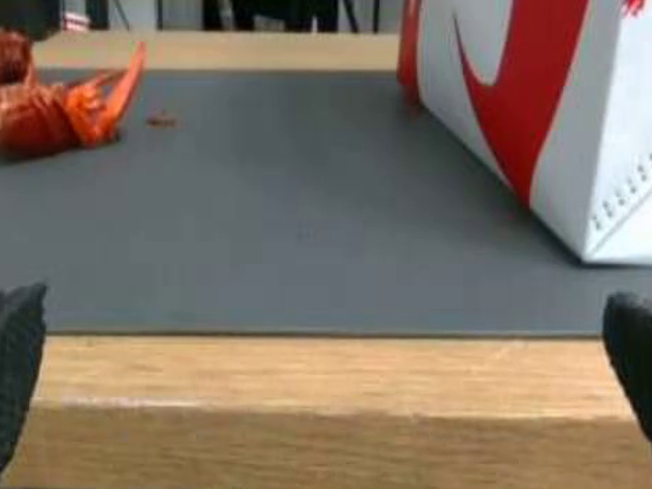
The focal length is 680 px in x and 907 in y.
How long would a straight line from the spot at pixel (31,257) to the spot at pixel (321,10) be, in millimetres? 2117 mm
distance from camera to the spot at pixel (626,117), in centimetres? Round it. 24 cm
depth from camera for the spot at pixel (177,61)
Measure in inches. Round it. 25 in
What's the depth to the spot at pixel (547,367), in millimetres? 198 mm
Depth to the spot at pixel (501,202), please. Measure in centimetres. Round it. 31 cm
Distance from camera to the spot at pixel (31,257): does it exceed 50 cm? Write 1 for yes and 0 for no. 0
